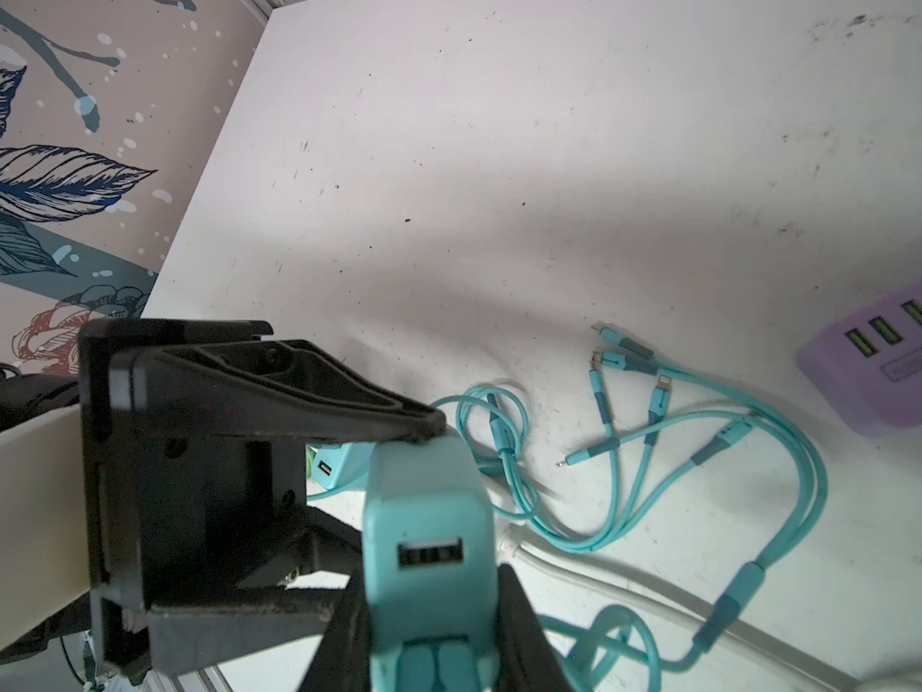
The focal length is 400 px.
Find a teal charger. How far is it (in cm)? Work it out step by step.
Position in the image: (429, 526)
Endpoints: (365, 581), (496, 573)
Apparent size = √((496 − 365)² + (581 − 573)²) = 131 px
Physical size ≈ 2.5 cm
Distance = focal length × physical size / apparent size = 400 × 2.5 / 131 = 7.6 cm
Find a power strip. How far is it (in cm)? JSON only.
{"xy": [873, 381], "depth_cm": 17.4}
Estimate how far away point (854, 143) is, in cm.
22.2
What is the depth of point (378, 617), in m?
0.075
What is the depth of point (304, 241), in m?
0.454
